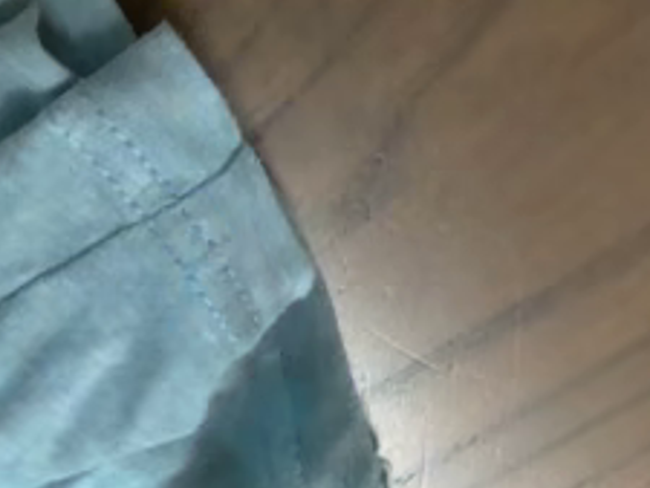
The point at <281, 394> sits 18.3 cm from the camera.
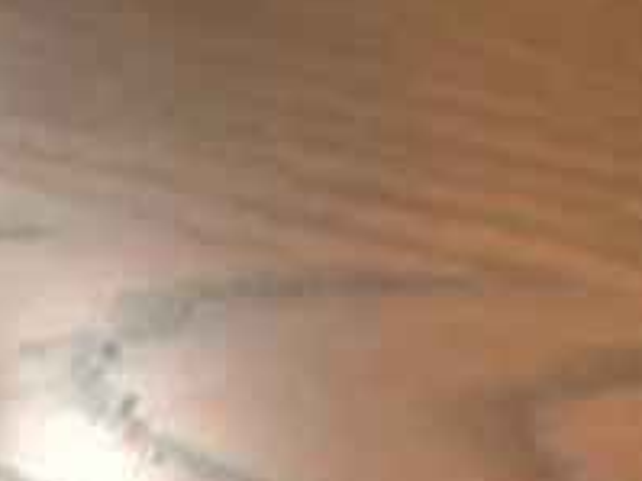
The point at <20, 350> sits 24.2 cm from the camera.
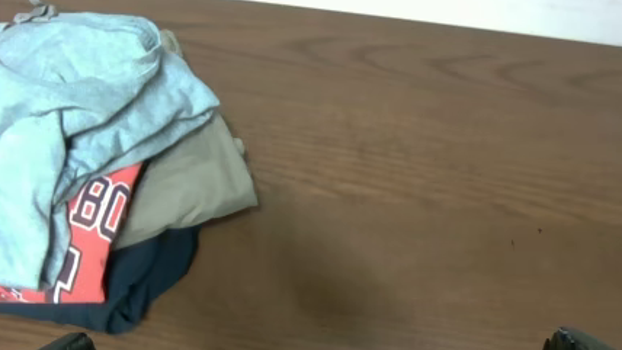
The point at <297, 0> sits 71.1 cm from the camera.
